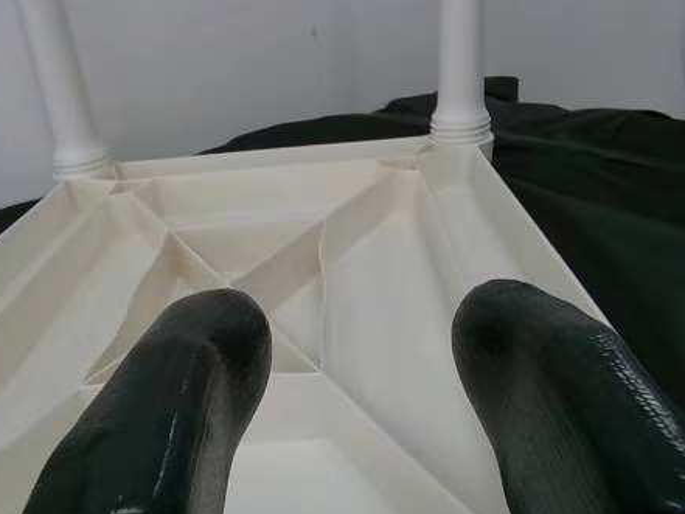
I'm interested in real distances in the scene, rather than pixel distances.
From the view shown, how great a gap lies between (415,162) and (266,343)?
39.5 cm

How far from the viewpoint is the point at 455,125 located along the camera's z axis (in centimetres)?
52.0

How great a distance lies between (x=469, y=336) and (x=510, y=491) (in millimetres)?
23

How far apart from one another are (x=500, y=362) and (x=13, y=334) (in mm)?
286

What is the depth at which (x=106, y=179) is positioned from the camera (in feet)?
1.731

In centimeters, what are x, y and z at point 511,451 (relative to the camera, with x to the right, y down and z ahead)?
(2.3, 2.6, 8.5)

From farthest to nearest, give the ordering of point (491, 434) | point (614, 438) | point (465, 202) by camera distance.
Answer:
point (465, 202) → point (491, 434) → point (614, 438)

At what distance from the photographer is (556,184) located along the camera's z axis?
1.677 feet

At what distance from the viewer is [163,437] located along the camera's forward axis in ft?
0.201

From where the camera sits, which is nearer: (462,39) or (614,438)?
(614,438)

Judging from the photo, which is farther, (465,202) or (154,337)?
(465,202)

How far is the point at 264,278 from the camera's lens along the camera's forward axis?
1.114ft

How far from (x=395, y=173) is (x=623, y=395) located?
1.321 ft

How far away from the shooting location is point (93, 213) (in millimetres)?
445

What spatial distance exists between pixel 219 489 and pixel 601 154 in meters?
0.564

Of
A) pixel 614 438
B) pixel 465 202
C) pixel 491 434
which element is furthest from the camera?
pixel 465 202

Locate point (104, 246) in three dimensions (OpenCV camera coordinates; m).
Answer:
(-0.163, -0.008, 0.423)

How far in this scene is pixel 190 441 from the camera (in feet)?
0.205

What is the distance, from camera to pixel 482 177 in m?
0.447

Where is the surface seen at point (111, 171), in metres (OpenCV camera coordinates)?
(-0.197, -0.073, 0.529)

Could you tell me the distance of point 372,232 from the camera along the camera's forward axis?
42.0 cm
